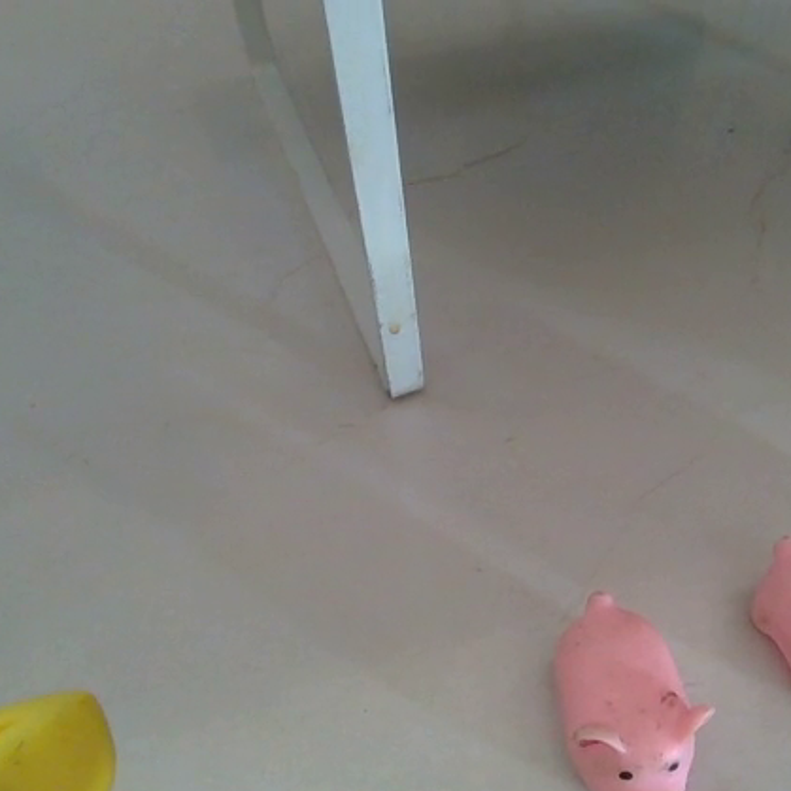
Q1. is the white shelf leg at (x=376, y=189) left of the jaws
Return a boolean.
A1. true

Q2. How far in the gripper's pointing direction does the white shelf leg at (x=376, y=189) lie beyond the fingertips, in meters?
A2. 0.12 m

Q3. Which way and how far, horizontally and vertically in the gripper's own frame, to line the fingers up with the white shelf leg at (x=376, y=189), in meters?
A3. left: 0.02 m, then up: 0.05 m

